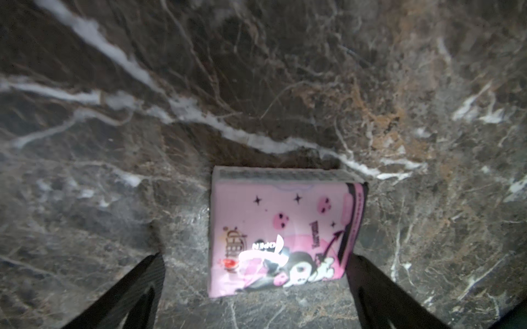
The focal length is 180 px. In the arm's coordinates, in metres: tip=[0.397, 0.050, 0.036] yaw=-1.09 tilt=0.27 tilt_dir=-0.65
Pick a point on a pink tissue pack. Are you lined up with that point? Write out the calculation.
Pink tissue pack: pixel (285, 228)
Where the gripper would land: (259, 263)
Error right in the image ~ 0.009 m
Error up in the image ~ 0.028 m
Image right, in the arm's axes = (cos(yaw), sin(yaw)) = (cos(-1.09), sin(-1.09)) = (0.462, -0.887)
Image up, in the arm's axes = (-sin(yaw), cos(yaw)) = (0.887, 0.462)
Move = error right * image right + error up * image up = 0.009 * (0.462, -0.887) + 0.028 * (0.887, 0.462) = (0.029, 0.005) m
Goal = tip + move = (0.397, 0.050) + (0.029, 0.005) = (0.426, 0.055) m
Distance to move = sqrt(0.029**2 + 0.005**2) = 0.029 m
Lined up (within 0.02 m)? 0.029 >= 0.02, so no
